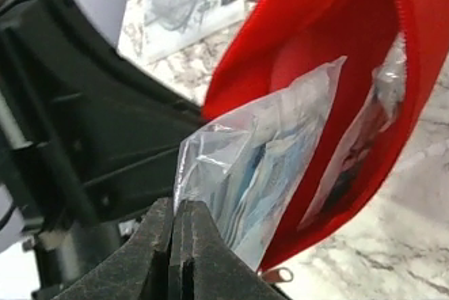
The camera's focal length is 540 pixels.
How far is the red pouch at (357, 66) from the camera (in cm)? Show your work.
Actual size ~ 7.3 cm
Edge pixels: (254, 10), (424, 103)
Apparent size = sqrt((424 - 254)**2 + (103 - 10)**2) = 194 px
Distance from the camera = focal length * actual size / apparent size = 540 * 7.3 / 194 = 20.3 cm
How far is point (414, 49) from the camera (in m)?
0.18
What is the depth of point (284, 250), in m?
0.25
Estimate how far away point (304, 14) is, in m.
0.20
